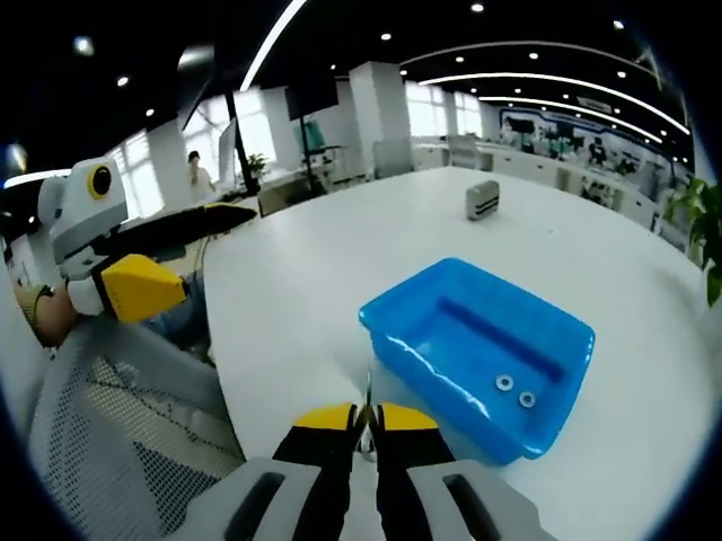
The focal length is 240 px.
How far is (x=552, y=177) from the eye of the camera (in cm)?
161.2

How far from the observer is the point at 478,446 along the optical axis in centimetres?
12.5

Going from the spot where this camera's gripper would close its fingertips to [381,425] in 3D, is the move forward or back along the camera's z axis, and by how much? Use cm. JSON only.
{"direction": "back", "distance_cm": 4.4}

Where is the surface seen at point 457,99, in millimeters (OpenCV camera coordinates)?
(2343, -4776, 4186)

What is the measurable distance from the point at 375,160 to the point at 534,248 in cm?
242.2

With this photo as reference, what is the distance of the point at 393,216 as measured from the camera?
497 mm

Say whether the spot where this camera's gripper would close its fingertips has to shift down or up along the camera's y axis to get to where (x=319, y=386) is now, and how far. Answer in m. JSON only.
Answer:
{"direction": "down", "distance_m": 0.021}

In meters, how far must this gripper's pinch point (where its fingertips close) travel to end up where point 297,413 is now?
0.084

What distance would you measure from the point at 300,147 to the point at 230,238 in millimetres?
1516

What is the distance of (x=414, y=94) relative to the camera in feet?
12.327

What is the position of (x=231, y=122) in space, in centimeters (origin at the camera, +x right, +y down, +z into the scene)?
(-43.5, -55.5, 54.8)

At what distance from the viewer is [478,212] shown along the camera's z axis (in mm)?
421

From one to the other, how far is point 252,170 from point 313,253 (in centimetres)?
281.0

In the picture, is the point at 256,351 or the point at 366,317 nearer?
the point at 366,317

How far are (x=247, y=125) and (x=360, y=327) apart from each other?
171.92 inches

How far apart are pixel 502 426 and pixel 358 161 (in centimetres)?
488.1

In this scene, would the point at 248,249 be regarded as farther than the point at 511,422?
Yes

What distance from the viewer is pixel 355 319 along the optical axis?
0.836ft

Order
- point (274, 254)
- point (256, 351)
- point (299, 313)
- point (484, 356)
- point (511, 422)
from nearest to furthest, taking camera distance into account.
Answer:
point (511, 422) < point (484, 356) < point (256, 351) < point (299, 313) < point (274, 254)

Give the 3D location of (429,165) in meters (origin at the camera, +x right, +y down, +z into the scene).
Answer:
(0.890, -1.704, 2.834)

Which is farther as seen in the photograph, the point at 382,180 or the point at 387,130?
the point at 387,130

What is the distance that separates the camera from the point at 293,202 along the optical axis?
273.1 centimetres

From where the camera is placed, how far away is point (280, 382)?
0.199 m

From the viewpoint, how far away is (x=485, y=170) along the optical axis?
2.359 meters

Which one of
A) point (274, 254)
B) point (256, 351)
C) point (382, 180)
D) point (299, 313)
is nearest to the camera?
point (256, 351)

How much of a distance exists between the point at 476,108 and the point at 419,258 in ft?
22.578

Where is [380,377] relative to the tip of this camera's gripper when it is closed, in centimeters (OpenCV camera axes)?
(1.0, 1.2, 6.7)
